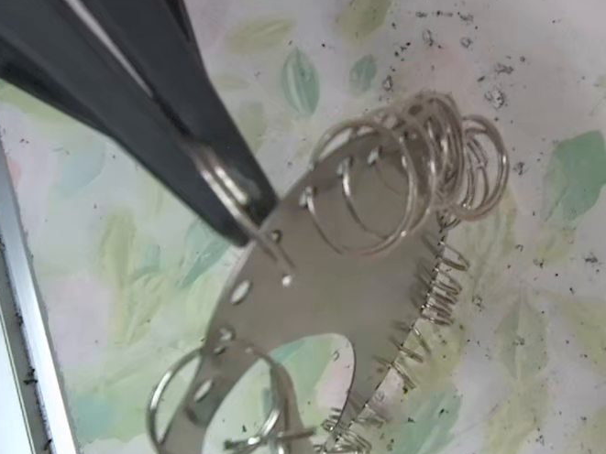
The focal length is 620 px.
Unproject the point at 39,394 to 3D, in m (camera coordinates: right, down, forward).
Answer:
(-0.118, 0.075, 0.320)

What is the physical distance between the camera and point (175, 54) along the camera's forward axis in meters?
0.09

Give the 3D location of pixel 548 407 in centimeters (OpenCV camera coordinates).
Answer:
(11.1, 7.7, 25.7)

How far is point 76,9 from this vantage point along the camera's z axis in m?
0.10

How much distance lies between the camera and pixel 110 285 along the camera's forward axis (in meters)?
0.33

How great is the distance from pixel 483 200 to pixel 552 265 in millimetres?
44

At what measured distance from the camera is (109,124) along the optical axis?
93 millimetres

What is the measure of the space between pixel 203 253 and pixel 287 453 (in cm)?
9.9

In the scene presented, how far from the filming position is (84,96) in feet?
0.30

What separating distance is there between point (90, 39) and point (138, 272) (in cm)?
24.0

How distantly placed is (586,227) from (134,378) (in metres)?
0.22

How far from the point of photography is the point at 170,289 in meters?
0.32

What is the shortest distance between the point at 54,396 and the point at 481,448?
0.20 meters

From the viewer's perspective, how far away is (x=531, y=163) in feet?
0.96

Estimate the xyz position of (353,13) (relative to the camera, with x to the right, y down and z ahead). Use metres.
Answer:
(0.030, -0.105, 0.338)

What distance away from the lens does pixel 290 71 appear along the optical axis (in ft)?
1.10

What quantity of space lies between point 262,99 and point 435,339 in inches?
5.79

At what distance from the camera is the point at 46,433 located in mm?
320
